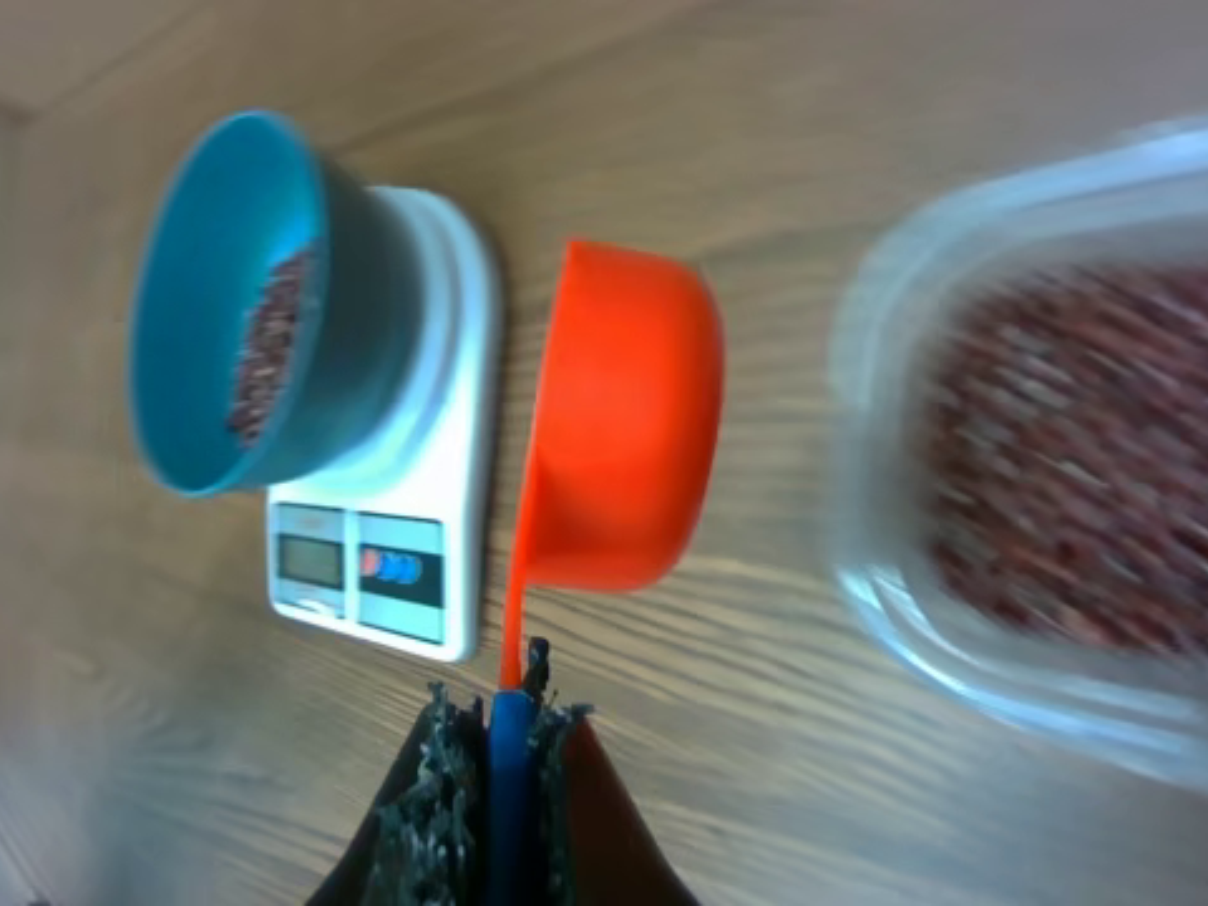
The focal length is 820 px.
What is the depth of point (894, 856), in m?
0.24
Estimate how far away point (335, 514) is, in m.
0.41
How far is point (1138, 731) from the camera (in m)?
0.17
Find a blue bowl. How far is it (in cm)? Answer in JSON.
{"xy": [265, 202], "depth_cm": 40.6}
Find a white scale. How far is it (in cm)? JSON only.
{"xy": [376, 524], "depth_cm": 38.8}
